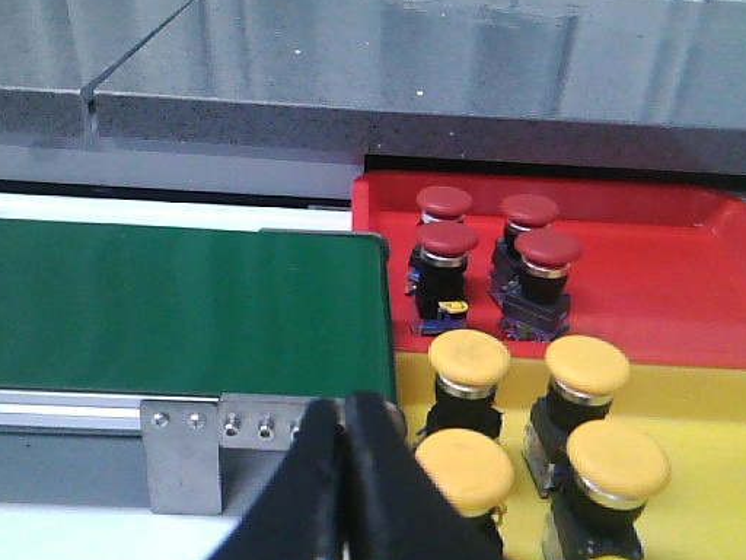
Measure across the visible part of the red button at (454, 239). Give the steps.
Real size: about 3.6 cm
Endpoints: (417, 239), (477, 239)
Apparent size = 477 - 417 = 60 px
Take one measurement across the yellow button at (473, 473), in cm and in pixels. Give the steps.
Real size: about 3.6 cm
Endpoints: (440, 430), (498, 505)
Apparent size = sqrt((498 - 440)^2 + (505 - 430)^2) = 95 px
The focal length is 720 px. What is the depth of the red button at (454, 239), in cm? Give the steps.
Distance from the camera = focal length * real size / apparent size = 720 * 3.6 / 60 = 43.2 cm
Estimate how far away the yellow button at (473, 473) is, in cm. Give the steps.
Distance from the camera = focal length * real size / apparent size = 720 * 3.6 / 95 = 27.3 cm
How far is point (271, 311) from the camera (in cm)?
36.8
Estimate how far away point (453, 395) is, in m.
0.33
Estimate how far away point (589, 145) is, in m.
0.58
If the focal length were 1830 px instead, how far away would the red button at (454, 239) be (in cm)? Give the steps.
Distance from the camera = focal length * real size / apparent size = 1830 * 3.6 / 60 = 109.8 cm
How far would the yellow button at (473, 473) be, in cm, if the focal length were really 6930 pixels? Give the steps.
Distance from the camera = focal length * real size / apparent size = 6930 * 3.6 / 95 = 262.6 cm
